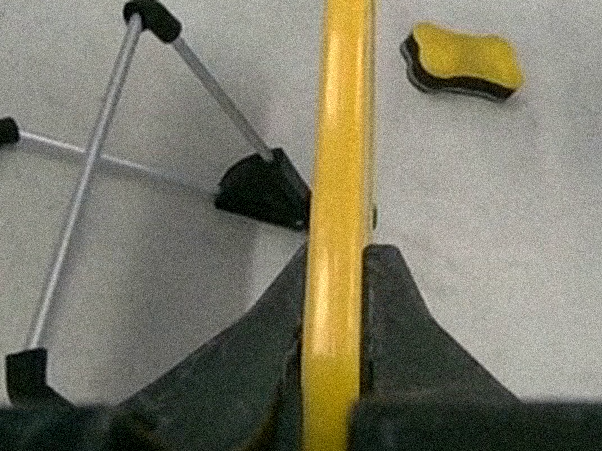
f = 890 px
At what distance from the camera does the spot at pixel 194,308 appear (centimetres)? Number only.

38.3

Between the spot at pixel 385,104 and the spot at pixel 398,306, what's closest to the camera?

spot at pixel 398,306

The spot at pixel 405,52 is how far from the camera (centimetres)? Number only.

51.5

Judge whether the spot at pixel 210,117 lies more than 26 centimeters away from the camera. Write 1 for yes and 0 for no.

1

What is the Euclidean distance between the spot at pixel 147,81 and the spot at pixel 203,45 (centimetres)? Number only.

4.2

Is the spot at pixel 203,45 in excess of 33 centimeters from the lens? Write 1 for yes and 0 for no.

1

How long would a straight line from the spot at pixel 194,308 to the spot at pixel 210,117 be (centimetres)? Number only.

10.4

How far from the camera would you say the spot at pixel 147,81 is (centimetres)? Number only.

43.4

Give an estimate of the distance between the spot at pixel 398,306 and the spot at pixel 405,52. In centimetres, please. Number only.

42.1

